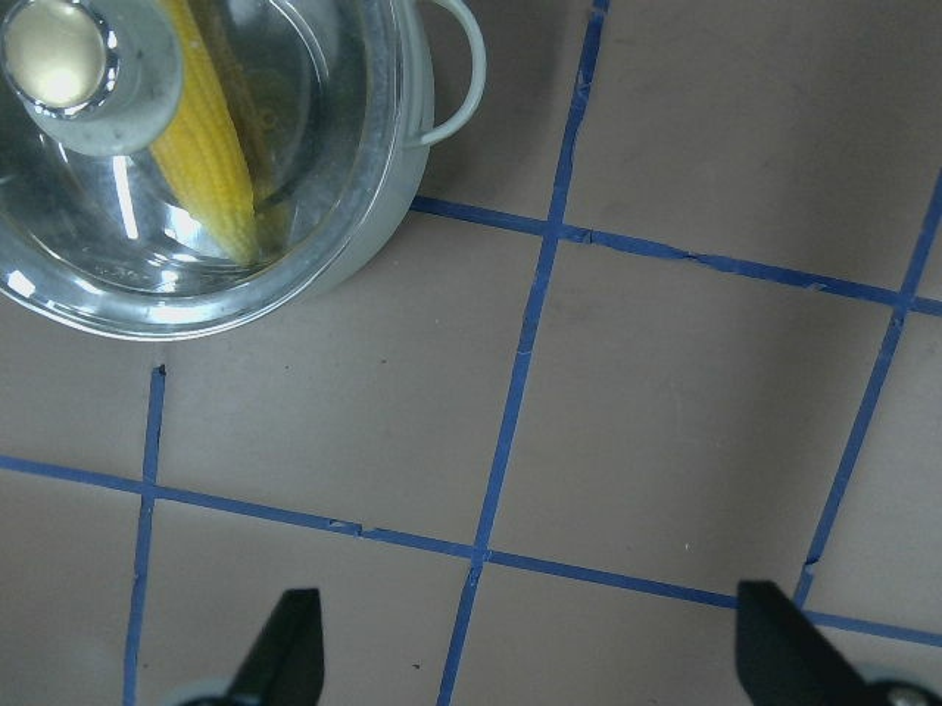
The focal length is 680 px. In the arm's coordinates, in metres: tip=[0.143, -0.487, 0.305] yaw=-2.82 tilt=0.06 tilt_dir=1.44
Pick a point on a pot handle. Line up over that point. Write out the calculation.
Pot handle: at (439, 133)
Spot straight below the gripper: (505, 361)
Error right in the image: about -0.031 m
Error up in the image: about 0.135 m
Image right, in the arm's axes = (cos(yaw), sin(yaw)) = (cos(-2.82), sin(-2.82)) = (-0.949, -0.316)
Image up, in the arm's axes = (-sin(yaw), cos(yaw)) = (0.316, -0.949)
Move = error right * image right + error up * image up = -0.031 * (-0.949, -0.316) + 0.135 * (0.316, -0.949) = (0.072, -0.118) m
Target = tip + move = (0.143, -0.487) + (0.072, -0.118) = (0.215, -0.605) m
Distance to move = sqrt(0.072^2 + (-0.118)^2) = 0.138 m
Lined up before moving (within 0.02 m)? 0.138 >= 0.02, so no
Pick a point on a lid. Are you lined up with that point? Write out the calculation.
Lid: at (197, 147)
Spot straight below the gripper: (505, 361)
Error right in the image: about -0.144 m
Error up in the image: about 0.128 m
Image right, in the arm's axes = (cos(yaw), sin(yaw)) = (cos(-2.82), sin(-2.82)) = (-0.949, -0.316)
Image up, in the arm's axes = (-sin(yaw), cos(yaw)) = (0.316, -0.949)
Move = error right * image right + error up * image up = -0.144 * (-0.949, -0.316) + 0.128 * (0.316, -0.949) = (0.177, -0.076) m
Target = tip + move = (0.143, -0.487) + (0.177, -0.076) = (0.320, -0.563) m
Distance to move = sqrt(0.177^2 + (-0.076)^2) = 0.193 m
Lined up (within 0.02 m)? 0.193 >= 0.02, so no
